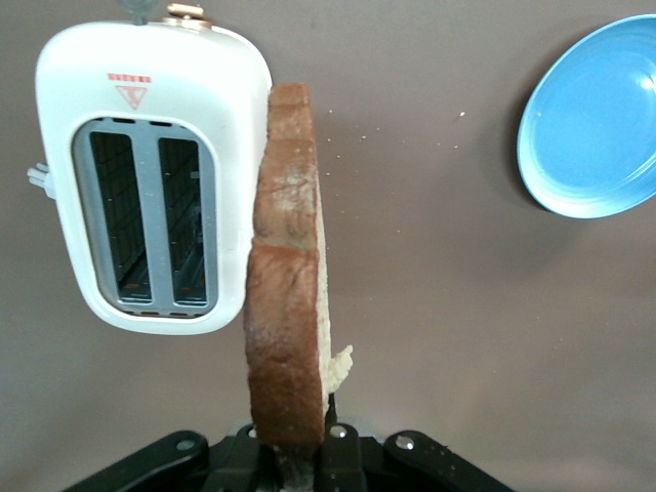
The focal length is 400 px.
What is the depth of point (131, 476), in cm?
9.6
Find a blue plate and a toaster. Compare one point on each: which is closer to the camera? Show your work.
Blue plate: at (595, 133), depth ≈ 41.8 cm
Toaster: at (144, 173), depth ≈ 25.7 cm
Depths: 25.7 < 41.8
Answer: toaster
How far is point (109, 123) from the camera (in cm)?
24.0
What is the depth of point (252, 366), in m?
0.091
